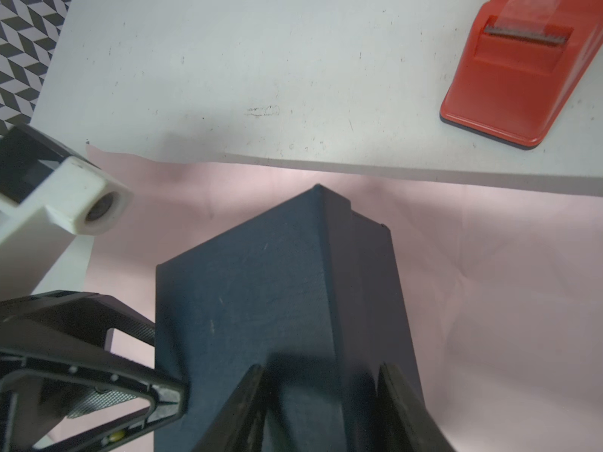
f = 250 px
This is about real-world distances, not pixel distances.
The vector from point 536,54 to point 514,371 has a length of 0.15 m.
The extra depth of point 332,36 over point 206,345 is 0.11 m.
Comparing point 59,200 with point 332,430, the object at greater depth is point 59,200.
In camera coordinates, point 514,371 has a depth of 0.13 m.
